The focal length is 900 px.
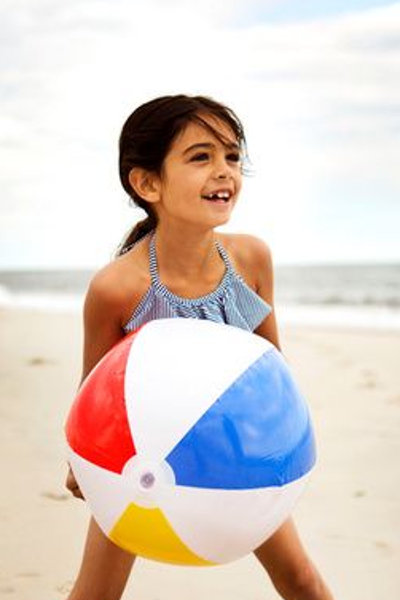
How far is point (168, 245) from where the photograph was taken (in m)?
2.81

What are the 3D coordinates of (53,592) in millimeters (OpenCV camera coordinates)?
(-664, 1327, 3990)

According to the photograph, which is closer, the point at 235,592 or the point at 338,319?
the point at 235,592

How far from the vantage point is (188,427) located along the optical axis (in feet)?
7.11

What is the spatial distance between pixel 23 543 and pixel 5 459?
1.59 m

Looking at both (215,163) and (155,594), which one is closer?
(215,163)

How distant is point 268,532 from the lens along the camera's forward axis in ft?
7.67

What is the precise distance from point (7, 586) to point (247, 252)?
205 centimetres

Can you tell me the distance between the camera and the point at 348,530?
203 inches

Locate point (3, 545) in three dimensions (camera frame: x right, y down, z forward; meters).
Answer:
(-1.00, 1.25, 4.50)

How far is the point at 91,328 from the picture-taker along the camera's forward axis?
9.00ft

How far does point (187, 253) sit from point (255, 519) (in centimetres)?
91

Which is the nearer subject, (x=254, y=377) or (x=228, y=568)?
(x=254, y=377)

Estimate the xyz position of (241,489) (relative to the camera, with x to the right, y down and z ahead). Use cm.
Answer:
(10, 46, 218)

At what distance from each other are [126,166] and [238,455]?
3.58 ft

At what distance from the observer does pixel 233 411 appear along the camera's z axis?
220cm

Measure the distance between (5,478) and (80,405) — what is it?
3.47m

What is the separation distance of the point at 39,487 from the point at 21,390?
2913 millimetres

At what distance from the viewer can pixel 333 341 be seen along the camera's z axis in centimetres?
1323

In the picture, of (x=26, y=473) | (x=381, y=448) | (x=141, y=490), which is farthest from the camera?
(x=381, y=448)

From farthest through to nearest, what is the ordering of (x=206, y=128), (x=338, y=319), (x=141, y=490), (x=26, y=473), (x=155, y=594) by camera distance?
(x=338, y=319), (x=26, y=473), (x=155, y=594), (x=206, y=128), (x=141, y=490)

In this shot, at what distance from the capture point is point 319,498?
5.72m

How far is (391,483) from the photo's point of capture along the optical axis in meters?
6.09
